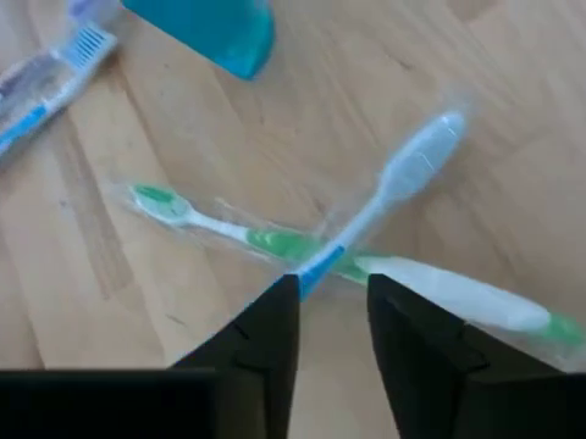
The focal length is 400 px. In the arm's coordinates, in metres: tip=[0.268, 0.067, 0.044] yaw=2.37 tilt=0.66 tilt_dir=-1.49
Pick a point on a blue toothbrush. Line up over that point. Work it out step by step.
Blue toothbrush: at (372, 218)
Going straight down, the gripper lands at: (381, 276)
Error right in the image ≈ -0.003 m
Error up in the image ≈ 0.021 m
Image right, in the arm's axes = (cos(yaw), sin(yaw)) = (cos(2.37), sin(2.37)) = (-0.717, 0.697)
Image up, in the arm's axes = (-sin(yaw), cos(yaw)) = (-0.697, -0.717)
Move = error right × image right + error up × image up = -0.003 × (-0.717, 0.697) + 0.021 × (-0.697, -0.717) = (-0.012, -0.017) m
Goal = tip + move = (0.268, 0.067) + (-0.012, -0.017) = (0.256, 0.050) m
Length of the move = √((-0.012)² + (-0.017)²) = 0.021 m
Lined up before moving (within 0.02 m)? 0.021 ≥ 0.02, so no
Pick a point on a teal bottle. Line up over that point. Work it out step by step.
Teal bottle: at (202, 29)
Going straight down, the gripper lands at: (381, 276)
Error right in the image ≈ -0.051 m
Error up in the image ≈ 0.088 m
Image right, in the arm's axes = (cos(yaw), sin(yaw)) = (cos(2.37), sin(2.37)) = (-0.717, 0.697)
Image up, in the arm's axes = (-sin(yaw), cos(yaw)) = (-0.697, -0.717)
Move = error right × image right + error up × image up = -0.051 × (-0.717, 0.697) + 0.088 × (-0.697, -0.717) = (-0.025, -0.099) m
Goal = tip + move = (0.268, 0.067) + (-0.025, -0.099) = (0.243, -0.032) m
Length of the move = √((-0.025)² + (-0.099)²) = 0.102 m
Lined up before moving (within 0.02 m)? 0.102 ≥ 0.02, so no
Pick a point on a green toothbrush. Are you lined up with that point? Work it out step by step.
Green toothbrush: at (267, 239)
Going straight down, the gripper lands at: (381, 276)
Error right in the image ≈ -0.047 m
Error up in the image ≈ 0.013 m
Image right, in the arm's axes = (cos(yaw), sin(yaw)) = (cos(2.37), sin(2.37)) = (-0.717, 0.697)
Image up, in the arm's axes = (-sin(yaw), cos(yaw)) = (-0.697, -0.717)
Move = error right × image right + error up × image up = -0.047 × (-0.717, 0.697) + 0.013 × (-0.697, -0.717) = (0.025, -0.042) m
Goal = tip + move = (0.268, 0.067) + (0.025, -0.042) = (0.293, 0.025) m
Length of the move = √(0.025² + (-0.042)²) = 0.049 m
Lined up (within 0.02 m)? 0.049 ≥ 0.02, so no
